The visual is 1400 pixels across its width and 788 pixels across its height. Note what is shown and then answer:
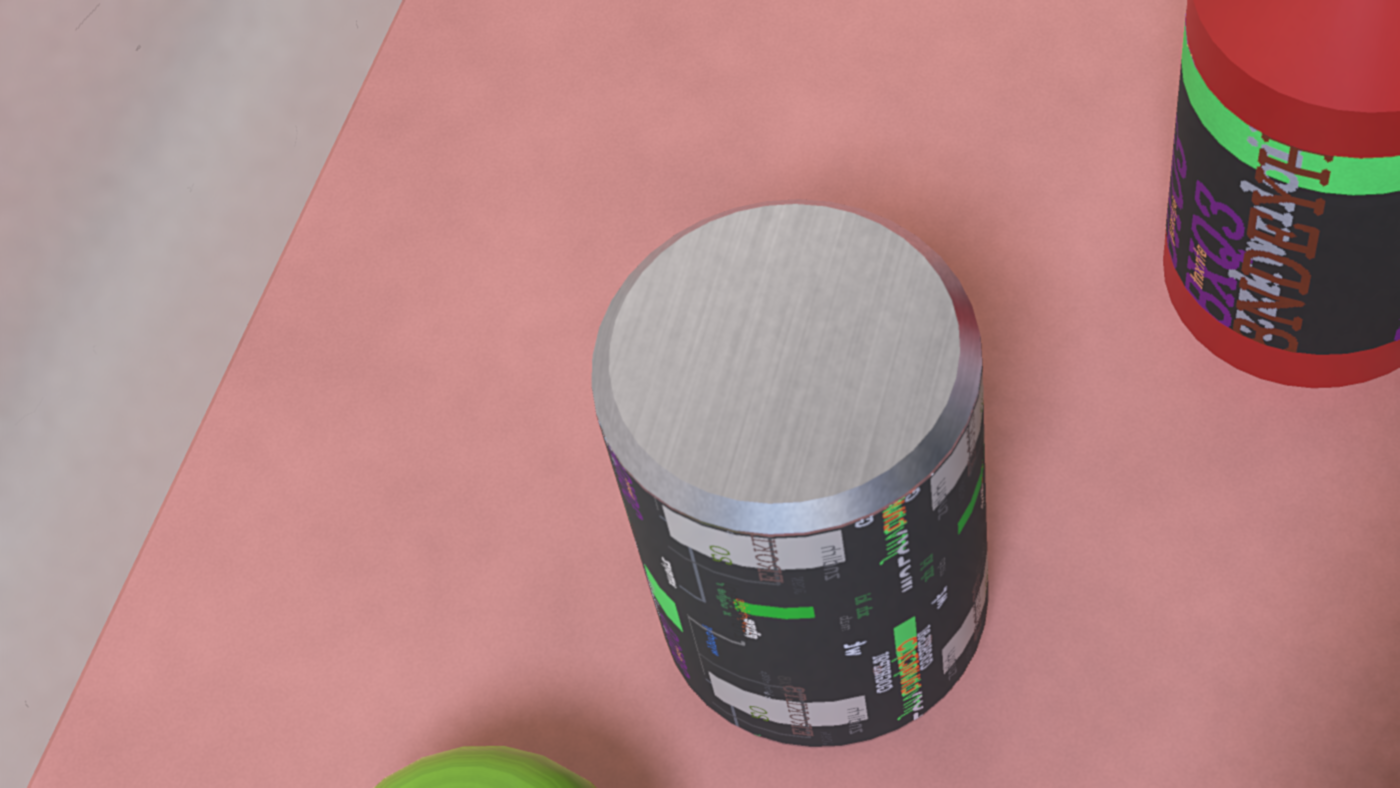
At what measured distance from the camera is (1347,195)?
1.569 feet

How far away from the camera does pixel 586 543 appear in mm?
546

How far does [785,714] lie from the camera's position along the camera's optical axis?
1.621 feet

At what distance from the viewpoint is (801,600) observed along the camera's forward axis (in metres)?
0.45

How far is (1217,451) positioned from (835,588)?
0.449 feet

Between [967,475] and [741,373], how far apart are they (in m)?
0.05

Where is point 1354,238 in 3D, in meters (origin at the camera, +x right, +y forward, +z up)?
(0.138, 0.491, 0.033)

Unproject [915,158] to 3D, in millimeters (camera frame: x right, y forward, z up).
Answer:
(55, 591, 60)

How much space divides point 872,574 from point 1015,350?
0.435 ft

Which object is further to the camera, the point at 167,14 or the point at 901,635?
the point at 167,14

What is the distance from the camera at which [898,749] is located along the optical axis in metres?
0.51

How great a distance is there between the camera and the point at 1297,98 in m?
0.46

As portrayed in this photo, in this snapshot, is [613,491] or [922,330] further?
[613,491]

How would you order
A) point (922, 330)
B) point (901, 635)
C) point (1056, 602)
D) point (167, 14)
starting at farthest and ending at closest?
point (167, 14)
point (1056, 602)
point (901, 635)
point (922, 330)

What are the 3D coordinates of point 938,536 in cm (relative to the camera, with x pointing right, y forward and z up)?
(4.6, 44.7, -2.7)

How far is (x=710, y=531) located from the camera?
427 millimetres

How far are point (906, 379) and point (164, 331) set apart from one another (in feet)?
0.96

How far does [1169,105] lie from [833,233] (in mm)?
175

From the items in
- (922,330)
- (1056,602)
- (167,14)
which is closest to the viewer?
(922,330)

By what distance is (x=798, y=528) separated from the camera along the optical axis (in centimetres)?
42.1

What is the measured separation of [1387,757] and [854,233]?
0.17 m

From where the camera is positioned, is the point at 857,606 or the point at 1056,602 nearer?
the point at 857,606

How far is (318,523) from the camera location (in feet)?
1.83
